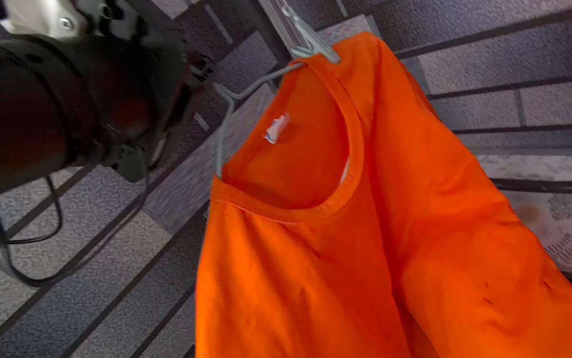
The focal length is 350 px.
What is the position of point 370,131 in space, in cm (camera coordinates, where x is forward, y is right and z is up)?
(36.7, 9.3, 4.7)

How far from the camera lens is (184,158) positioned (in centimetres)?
72.4

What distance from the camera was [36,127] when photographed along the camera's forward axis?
17.0 centimetres

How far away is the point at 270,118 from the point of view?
0.318 metres

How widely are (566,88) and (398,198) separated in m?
0.364

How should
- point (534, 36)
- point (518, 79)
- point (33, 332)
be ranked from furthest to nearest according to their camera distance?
point (33, 332) > point (518, 79) > point (534, 36)

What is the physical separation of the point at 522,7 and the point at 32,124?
586 millimetres

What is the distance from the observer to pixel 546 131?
0.551 metres

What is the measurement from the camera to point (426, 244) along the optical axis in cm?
36.7

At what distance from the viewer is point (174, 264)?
0.721m

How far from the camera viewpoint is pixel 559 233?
1.381 feet

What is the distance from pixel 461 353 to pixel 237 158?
0.875 ft

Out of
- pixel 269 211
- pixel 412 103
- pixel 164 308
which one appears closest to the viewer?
pixel 269 211

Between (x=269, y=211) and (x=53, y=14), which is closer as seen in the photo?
(x=53, y=14)

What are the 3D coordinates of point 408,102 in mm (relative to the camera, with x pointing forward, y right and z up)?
(385, 143, 82)

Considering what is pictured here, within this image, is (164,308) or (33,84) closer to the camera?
(33,84)

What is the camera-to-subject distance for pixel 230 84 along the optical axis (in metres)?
0.771

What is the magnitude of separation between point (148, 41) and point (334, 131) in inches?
6.91

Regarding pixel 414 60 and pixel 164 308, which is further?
pixel 164 308

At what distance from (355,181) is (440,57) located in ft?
1.423

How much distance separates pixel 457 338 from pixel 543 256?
110 mm

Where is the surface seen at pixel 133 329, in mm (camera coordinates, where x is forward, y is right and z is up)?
(688, -268, -260)

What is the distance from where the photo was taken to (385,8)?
24.93 inches
